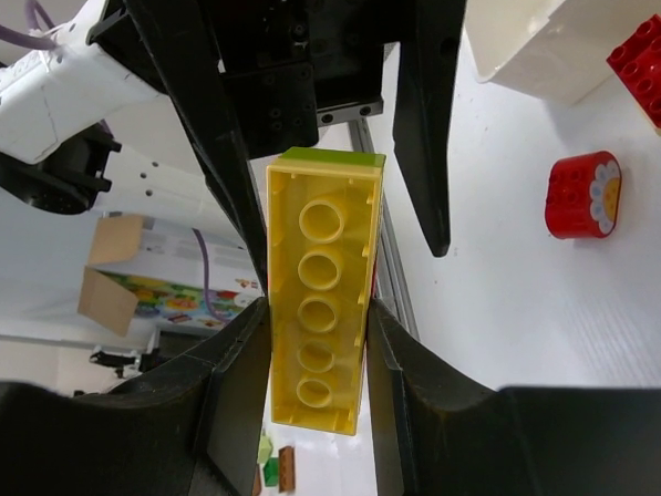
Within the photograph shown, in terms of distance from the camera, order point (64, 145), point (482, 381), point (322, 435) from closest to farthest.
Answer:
point (482, 381) → point (64, 145) → point (322, 435)

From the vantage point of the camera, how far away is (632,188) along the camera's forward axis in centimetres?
30.4

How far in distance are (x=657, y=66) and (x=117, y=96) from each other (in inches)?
13.26

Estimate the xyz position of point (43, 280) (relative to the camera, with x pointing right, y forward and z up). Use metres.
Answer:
(-1.380, 2.087, -0.157)

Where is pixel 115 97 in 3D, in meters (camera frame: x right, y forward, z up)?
(-0.153, 0.310, 0.107)

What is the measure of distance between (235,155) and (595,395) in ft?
0.48

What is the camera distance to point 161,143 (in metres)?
0.74

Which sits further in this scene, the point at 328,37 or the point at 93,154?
the point at 93,154

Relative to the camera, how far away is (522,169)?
0.40m

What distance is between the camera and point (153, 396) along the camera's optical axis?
0.210ft

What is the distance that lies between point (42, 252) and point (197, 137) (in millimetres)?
2313

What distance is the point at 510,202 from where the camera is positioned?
0.40 metres

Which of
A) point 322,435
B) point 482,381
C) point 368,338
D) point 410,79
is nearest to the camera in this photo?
point 368,338

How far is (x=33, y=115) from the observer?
33.2cm

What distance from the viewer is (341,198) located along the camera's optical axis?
0.398 ft

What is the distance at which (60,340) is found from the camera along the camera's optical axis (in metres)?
2.20

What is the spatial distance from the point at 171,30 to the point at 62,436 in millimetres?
133

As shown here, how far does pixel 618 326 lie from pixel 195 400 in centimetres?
31.4

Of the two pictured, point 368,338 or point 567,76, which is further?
point 567,76

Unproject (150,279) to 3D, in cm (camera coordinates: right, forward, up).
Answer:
(-35.2, 84.8, -6.2)

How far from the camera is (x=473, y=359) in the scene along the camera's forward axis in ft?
1.31

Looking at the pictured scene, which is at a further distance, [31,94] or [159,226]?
[159,226]

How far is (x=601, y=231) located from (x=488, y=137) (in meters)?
0.18
